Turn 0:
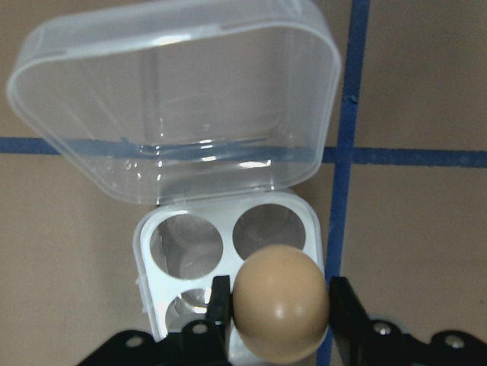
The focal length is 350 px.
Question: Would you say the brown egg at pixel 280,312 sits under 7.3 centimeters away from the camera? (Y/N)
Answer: N

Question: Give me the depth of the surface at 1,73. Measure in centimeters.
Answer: ~20.3 centimeters

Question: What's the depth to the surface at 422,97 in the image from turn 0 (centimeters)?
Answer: ~20.4 centimeters

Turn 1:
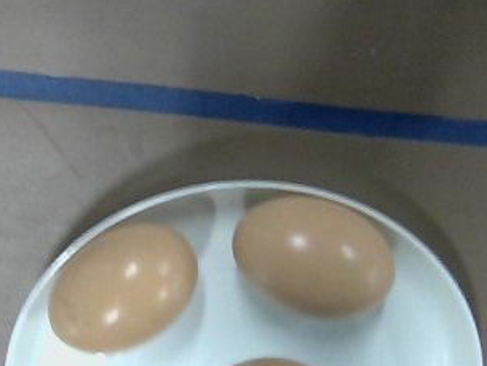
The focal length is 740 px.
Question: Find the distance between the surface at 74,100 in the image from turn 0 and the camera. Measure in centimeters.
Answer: ~20.1 centimeters

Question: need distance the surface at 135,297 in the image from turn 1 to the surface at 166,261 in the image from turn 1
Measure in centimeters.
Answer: ~1.6 centimeters

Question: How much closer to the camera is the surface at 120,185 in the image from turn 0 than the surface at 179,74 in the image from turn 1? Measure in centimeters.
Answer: 4.5 centimeters

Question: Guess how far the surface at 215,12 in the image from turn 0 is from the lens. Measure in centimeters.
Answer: ~18.7 centimeters

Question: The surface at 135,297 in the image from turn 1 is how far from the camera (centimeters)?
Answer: ~24.5 centimeters

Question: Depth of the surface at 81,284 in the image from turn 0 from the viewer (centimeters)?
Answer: ~23.3 centimeters

